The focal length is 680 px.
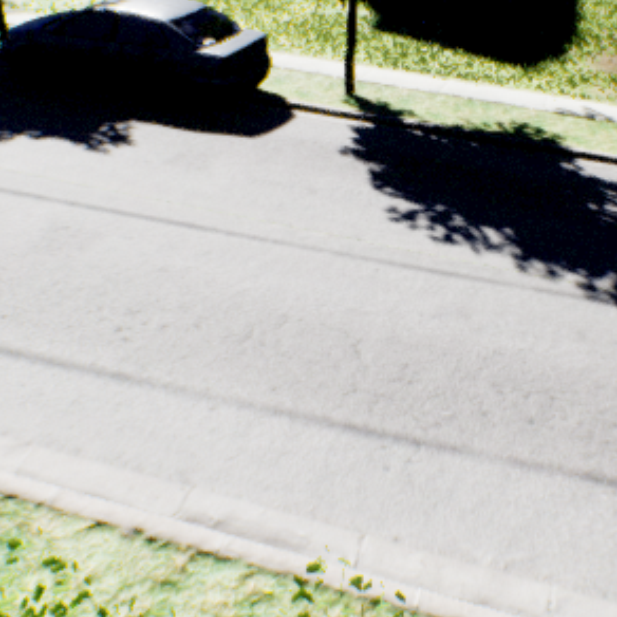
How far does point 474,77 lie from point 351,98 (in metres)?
3.70

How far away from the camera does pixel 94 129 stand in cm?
1152

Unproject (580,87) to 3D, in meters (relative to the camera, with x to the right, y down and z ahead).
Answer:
(6.39, -5.21, 14.63)

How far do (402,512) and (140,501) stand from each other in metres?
1.90

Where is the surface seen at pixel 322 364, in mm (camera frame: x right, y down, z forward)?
(173, 499, 6605)

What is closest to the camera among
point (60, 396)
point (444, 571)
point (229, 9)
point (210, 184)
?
point (444, 571)

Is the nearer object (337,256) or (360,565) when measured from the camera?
(360,565)

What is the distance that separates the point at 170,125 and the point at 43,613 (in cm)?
872

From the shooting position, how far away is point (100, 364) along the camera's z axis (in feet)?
22.0

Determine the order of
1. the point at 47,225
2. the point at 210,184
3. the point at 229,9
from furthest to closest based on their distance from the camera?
the point at 229,9 > the point at 210,184 > the point at 47,225

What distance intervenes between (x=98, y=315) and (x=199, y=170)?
3669 millimetres

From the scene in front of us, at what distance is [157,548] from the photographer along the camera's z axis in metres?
4.96

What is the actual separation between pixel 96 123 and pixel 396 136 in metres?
5.00

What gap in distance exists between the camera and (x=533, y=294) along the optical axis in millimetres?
7515

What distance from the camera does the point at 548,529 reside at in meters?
5.02

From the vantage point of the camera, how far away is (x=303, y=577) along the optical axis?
471 cm

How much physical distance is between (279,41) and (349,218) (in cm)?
981

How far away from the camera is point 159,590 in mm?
4716

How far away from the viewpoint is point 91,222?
8.90m

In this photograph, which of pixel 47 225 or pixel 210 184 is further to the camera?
pixel 210 184

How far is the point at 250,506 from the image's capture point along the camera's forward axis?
535cm

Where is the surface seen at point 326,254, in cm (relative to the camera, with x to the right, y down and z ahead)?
(26, -68, 826)

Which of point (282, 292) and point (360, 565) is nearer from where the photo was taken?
point (360, 565)
